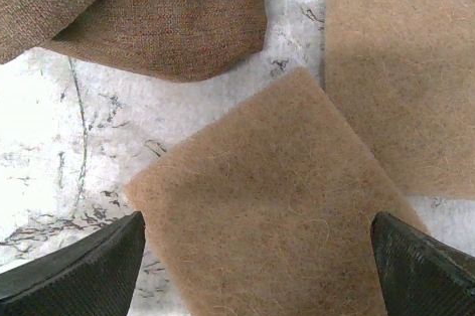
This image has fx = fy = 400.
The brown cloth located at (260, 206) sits 2 cm from the gripper's fingertips.
